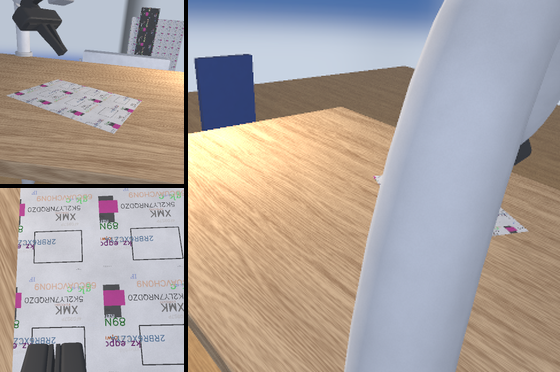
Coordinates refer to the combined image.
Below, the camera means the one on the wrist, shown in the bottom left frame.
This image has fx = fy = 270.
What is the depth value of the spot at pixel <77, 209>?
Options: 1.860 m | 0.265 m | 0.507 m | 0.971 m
0.265 m
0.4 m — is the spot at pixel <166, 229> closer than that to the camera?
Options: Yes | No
Yes
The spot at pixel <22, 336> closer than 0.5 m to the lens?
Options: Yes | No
Yes
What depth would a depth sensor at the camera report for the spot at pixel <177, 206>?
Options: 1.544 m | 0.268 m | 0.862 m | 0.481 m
0.268 m
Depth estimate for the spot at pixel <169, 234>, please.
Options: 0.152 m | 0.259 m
0.259 m
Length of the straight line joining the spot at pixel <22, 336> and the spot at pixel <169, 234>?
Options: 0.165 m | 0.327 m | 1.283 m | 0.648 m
0.165 m
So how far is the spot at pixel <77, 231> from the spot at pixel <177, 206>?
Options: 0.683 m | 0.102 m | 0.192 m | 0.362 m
0.102 m
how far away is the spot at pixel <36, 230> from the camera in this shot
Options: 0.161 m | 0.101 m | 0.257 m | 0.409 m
0.257 m
